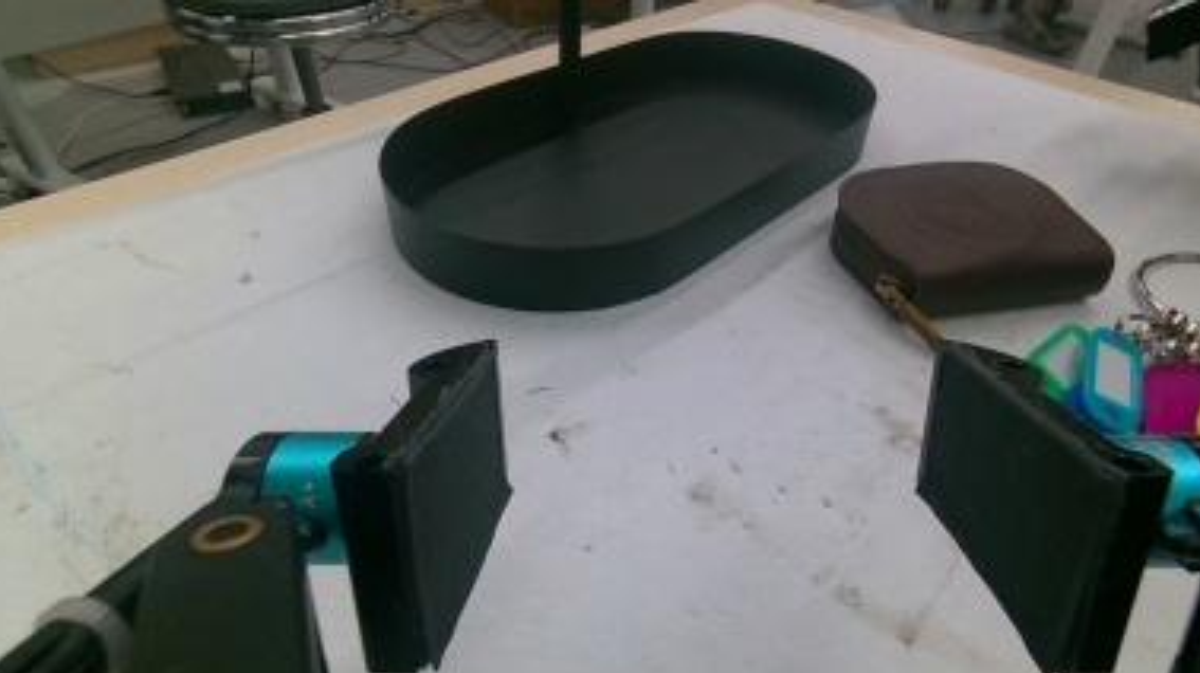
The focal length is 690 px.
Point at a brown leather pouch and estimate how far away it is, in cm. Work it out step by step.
Position in the image: (960, 230)
Endpoints: (833, 249), (1089, 225)
Apparent size = √((1089 − 833)² + (249 − 225)²) = 257 px
Real size ≈ 11.1 cm
Distance from the camera = focal length × real size ÷ apparent size = 690 × 11.1 ÷ 257 = 29.8 cm
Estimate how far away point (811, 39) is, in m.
0.548
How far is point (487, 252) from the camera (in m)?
0.258
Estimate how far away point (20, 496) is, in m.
0.199
